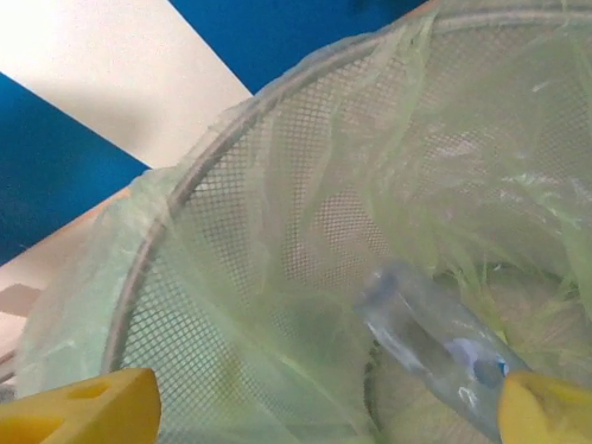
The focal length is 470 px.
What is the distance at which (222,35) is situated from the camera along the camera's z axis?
1.162 feet

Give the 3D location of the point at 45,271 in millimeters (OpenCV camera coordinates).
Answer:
(-281, 56, 537)

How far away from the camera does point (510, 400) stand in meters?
0.087

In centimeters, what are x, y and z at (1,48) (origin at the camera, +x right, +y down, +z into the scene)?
(-19.3, -11.4, 31.6)

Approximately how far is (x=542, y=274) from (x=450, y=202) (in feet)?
0.466

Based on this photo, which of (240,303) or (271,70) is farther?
(271,70)

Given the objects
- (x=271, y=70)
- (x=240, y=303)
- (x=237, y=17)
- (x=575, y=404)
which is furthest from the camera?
(x=271, y=70)

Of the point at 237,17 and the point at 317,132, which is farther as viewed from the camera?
the point at 237,17

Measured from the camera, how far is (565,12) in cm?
14.9

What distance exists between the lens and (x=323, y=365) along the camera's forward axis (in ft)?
1.050

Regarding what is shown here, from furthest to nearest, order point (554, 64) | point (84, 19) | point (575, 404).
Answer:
point (84, 19) > point (554, 64) > point (575, 404)

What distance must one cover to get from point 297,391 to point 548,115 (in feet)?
0.673

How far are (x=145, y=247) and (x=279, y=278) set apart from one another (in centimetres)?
8.1

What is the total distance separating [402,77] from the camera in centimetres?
18.9

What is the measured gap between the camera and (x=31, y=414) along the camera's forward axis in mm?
74

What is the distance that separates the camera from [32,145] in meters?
0.390

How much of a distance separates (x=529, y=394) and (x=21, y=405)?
8.5 centimetres

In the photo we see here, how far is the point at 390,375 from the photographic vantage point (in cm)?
40.0

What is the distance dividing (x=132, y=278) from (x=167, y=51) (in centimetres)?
22.0

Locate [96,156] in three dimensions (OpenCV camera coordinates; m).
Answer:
(-0.175, -0.058, 0.419)

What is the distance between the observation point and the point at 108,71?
35.3 centimetres

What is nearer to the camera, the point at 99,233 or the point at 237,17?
the point at 99,233

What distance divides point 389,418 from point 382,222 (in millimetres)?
197
